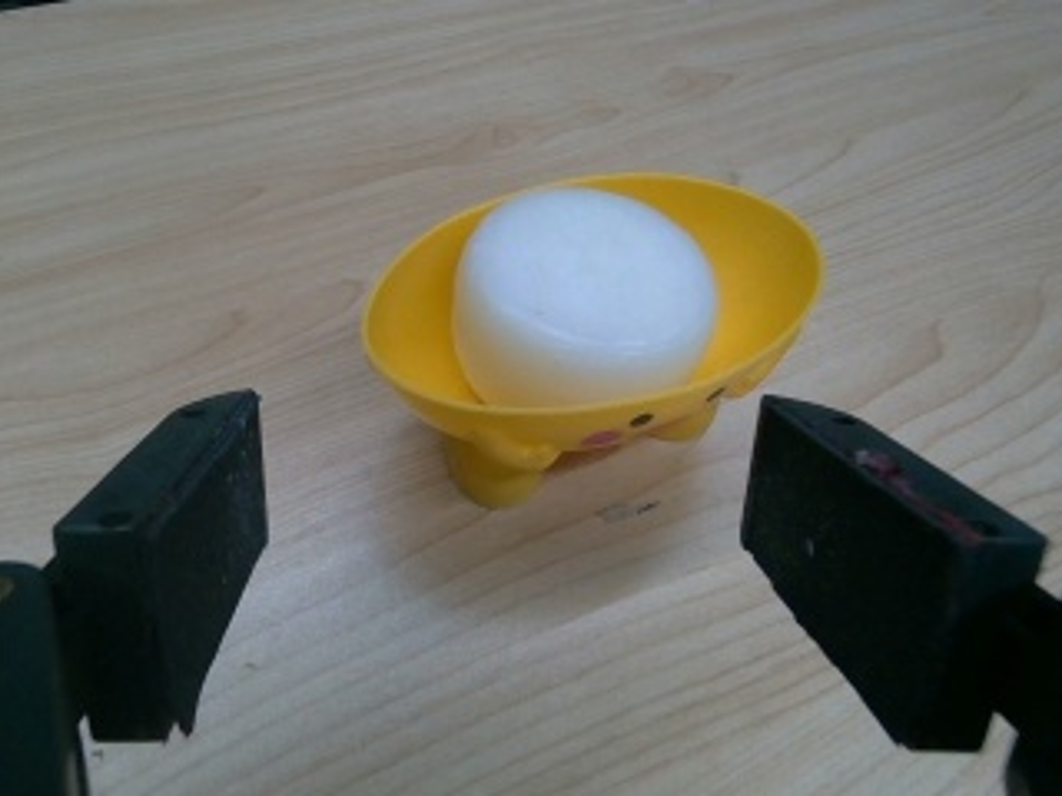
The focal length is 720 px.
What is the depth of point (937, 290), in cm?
26.7
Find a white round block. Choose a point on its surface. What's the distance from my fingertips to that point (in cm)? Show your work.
Where the fingertips would meet: pixel (496, 446), depth ~ 11.4 cm
White round block: pixel (582, 300), depth ~ 16.8 cm
Forward = object depth - fingertip depth = 16.8 - 11.4 = 5.4 cm
Right of the fingertips ~ 2.5 cm
Down from the fingertips ~ -3.0 cm
Distance = sqrt(forward**2 + right**2 + down**2) = sqrt(5.4**2 + 2.5**2 + (-3.0)**2) = 6.7 cm
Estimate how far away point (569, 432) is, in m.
0.167
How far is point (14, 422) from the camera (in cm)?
21.7
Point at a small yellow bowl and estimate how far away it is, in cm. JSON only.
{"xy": [768, 263], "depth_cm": 20.5}
